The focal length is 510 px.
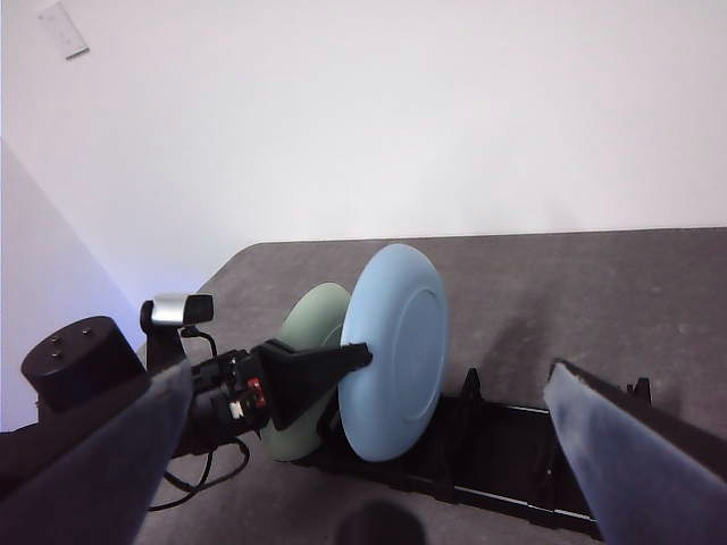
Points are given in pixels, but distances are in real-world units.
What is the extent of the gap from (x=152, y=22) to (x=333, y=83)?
33.5 centimetres

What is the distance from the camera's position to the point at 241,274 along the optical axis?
105.3 cm

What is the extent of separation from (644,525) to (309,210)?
950 millimetres

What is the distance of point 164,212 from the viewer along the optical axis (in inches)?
47.12

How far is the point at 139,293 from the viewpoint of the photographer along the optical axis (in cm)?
149.8

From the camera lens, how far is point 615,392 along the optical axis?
4.33 inches

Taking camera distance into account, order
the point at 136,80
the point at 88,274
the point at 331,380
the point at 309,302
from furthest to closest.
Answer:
the point at 88,274, the point at 136,80, the point at 309,302, the point at 331,380

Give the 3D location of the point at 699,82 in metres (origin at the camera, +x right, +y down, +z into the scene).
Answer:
(0.388, -0.224, 0.609)

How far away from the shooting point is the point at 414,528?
0.504 meters

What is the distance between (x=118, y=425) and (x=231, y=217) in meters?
1.065

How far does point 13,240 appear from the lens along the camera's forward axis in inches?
50.65

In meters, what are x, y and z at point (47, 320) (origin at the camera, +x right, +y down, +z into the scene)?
(-0.870, 0.134, 1.376)

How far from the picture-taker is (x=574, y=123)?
699 mm

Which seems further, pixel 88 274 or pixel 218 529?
pixel 88 274

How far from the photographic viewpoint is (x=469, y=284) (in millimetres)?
776

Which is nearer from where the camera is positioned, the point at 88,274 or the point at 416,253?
the point at 416,253

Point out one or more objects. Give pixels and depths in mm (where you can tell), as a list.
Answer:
- rack [500, 460]: 518 mm
- blue plate [397, 351]: 427 mm
- green plate [304, 342]

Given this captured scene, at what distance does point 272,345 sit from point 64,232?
1.253 metres
